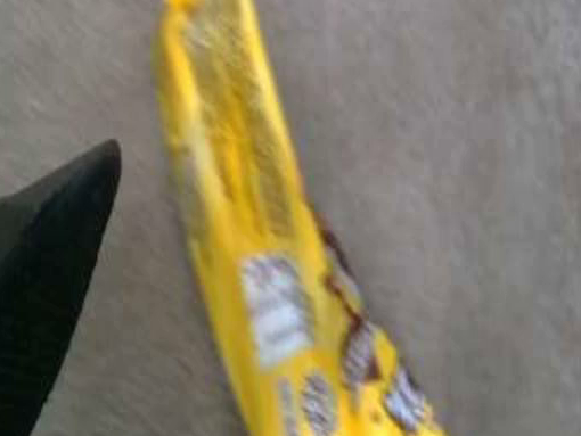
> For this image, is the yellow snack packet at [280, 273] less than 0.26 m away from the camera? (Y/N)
Y
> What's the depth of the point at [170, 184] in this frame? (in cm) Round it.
21 cm
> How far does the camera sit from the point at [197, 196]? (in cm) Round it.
20 cm
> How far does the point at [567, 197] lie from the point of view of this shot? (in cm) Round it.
37 cm
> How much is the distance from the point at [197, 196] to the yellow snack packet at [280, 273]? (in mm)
37 mm
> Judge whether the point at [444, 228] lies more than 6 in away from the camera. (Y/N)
Y
